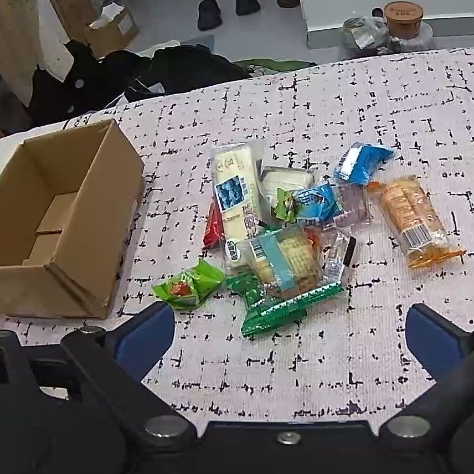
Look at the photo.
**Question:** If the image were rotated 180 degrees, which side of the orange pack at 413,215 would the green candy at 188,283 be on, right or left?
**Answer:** Right

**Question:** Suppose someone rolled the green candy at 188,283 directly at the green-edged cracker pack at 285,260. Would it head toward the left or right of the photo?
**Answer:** Right

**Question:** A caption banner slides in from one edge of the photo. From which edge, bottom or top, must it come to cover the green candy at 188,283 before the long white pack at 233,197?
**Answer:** Bottom

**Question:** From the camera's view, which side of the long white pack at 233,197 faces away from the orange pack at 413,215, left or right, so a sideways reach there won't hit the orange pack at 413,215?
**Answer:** Left

